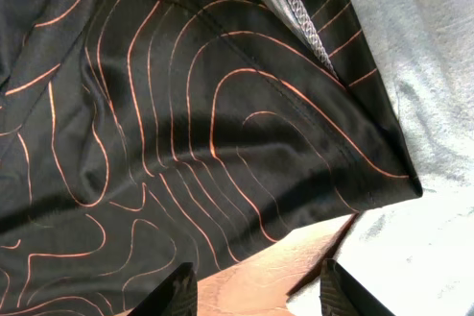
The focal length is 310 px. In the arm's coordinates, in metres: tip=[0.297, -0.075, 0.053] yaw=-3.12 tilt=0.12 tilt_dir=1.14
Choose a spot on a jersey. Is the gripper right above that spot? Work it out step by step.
Jersey: pixel (144, 144)
Spot straight below the gripper: (264, 173)
Gap right in the image ≈ -0.058 m
Gap up in the image ≈ 0.014 m
Image right, in the arm's axes = (cos(yaw), sin(yaw)) = (cos(-3.12), sin(-3.12)) = (-1.000, -0.022)
Image up, in the arm's axes = (-sin(yaw), cos(yaw)) = (0.022, -1.000)
Move = gap right · image right + gap up · image up = -0.058 · (-1.000, -0.022) + 0.014 · (0.022, -1.000) = (0.058, -0.013) m
New position = tip + move = (0.297, -0.075) + (0.058, -0.013) = (0.355, -0.088) m
Distance to move = √(0.058² + (-0.013)²) = 0.059 m
Lined up (within 0.02 m)? 0.059 ≥ 0.02, so no
